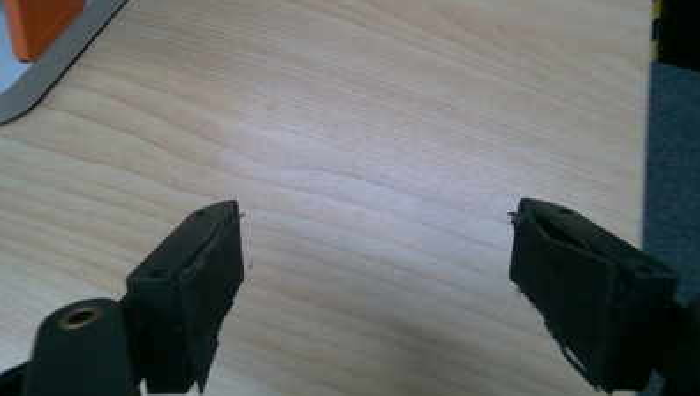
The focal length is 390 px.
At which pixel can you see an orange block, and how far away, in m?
(41,16), 0.159 m

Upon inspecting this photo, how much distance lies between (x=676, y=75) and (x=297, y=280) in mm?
1203

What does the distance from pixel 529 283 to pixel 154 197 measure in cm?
13.8

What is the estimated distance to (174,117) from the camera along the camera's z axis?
16.9cm

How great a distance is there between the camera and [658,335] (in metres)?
0.07

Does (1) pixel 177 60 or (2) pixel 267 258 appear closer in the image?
(2) pixel 267 258

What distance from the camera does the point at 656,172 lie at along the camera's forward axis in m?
0.85

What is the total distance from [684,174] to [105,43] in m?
1.08

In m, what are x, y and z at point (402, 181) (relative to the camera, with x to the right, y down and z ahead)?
(0.022, -0.007, 0.160)

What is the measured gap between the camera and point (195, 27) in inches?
7.53

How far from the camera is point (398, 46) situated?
18.9cm

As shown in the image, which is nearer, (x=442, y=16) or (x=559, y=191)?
(x=559, y=191)

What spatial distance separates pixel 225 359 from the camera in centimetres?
13.1

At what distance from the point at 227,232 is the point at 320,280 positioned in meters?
0.06

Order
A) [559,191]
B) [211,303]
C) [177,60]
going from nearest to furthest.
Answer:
[211,303]
[559,191]
[177,60]

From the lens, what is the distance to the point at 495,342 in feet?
0.45

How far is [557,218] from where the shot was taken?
83mm

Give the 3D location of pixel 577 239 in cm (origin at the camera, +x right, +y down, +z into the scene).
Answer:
(4.4, 0.8, 7.5)
